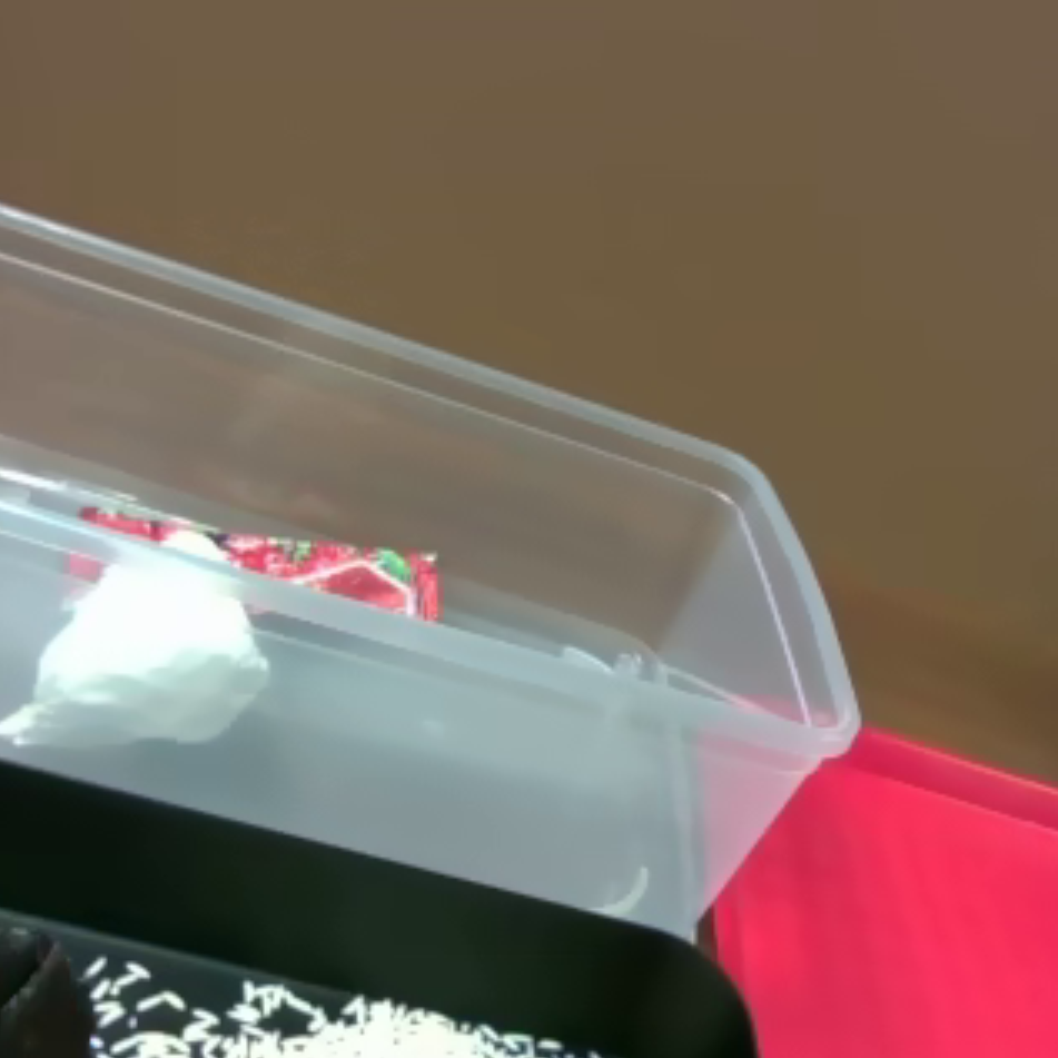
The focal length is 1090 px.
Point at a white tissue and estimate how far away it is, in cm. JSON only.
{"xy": [155, 669], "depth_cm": 25.7}
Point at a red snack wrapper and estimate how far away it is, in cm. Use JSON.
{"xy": [408, 569], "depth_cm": 42.8}
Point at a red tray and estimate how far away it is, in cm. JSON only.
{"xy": [949, 896], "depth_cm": 41.1}
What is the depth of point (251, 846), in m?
0.263
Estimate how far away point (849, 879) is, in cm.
39.7
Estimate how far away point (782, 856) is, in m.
0.395
